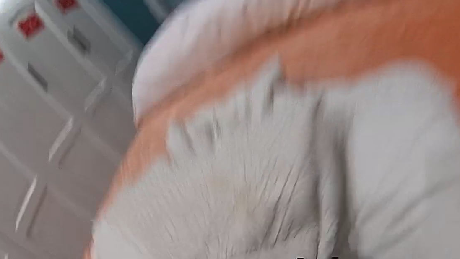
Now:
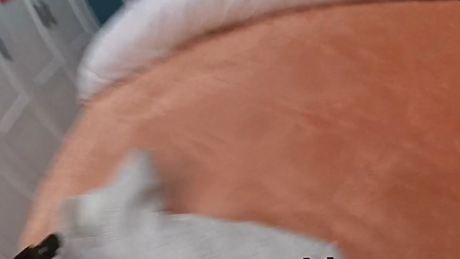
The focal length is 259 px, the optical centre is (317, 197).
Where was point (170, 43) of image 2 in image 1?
[230, 47]
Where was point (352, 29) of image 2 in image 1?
[439, 14]
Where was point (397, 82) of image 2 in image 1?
out of view
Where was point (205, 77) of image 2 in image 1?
[289, 75]
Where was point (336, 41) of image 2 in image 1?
[429, 28]
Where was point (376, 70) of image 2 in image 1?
out of view
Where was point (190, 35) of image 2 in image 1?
[250, 37]
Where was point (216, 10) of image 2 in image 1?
[275, 8]
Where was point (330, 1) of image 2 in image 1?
out of view
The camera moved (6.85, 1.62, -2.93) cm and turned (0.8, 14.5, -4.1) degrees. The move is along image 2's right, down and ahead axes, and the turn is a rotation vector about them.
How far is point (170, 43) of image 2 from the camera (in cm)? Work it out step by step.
In image 1: (230, 47)
Lens distortion: too large to triangulate
Depth by eye: about 54.4 cm
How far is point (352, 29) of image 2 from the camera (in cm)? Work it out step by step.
In image 1: (439, 14)
Lens distortion: too large to triangulate
Depth by eye: about 36.2 cm
